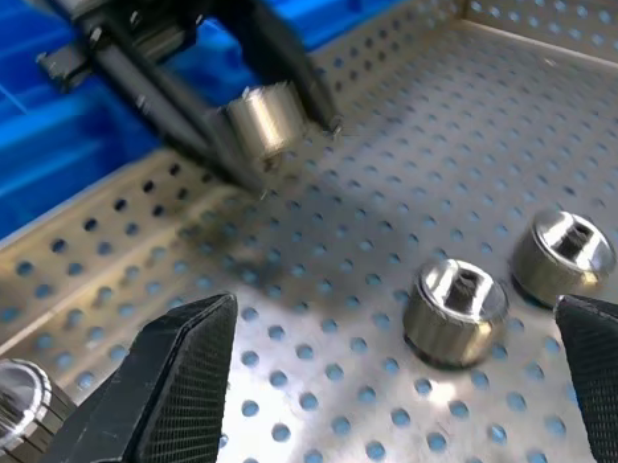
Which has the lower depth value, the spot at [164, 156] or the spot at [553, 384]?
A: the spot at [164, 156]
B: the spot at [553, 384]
B
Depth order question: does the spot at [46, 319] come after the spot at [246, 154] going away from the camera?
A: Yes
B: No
A
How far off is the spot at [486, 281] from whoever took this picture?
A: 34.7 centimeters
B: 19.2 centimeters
B
